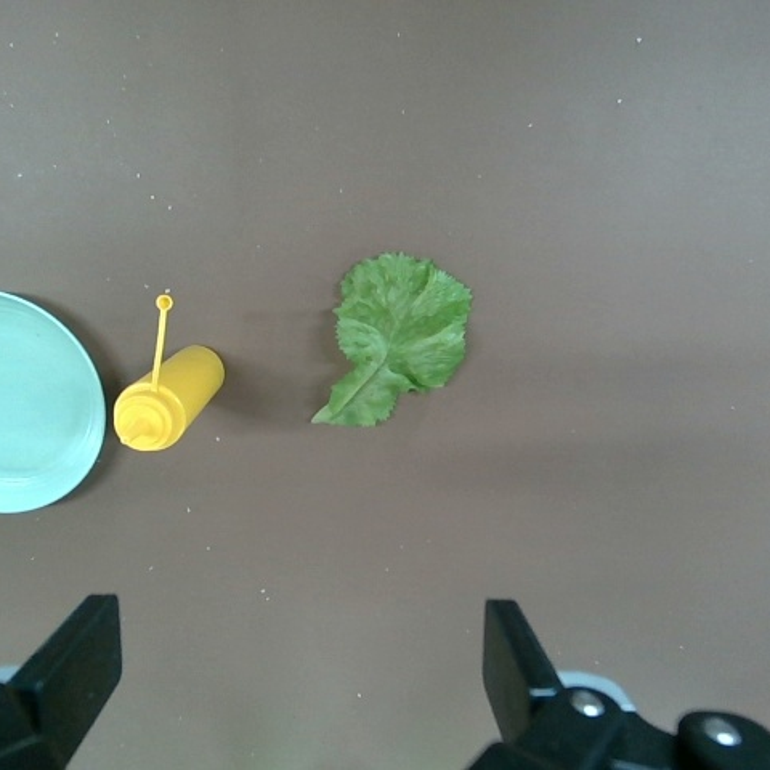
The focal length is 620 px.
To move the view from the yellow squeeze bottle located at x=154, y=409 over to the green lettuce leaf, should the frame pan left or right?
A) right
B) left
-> A
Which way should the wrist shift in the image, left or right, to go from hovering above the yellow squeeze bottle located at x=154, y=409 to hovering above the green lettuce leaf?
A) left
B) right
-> B
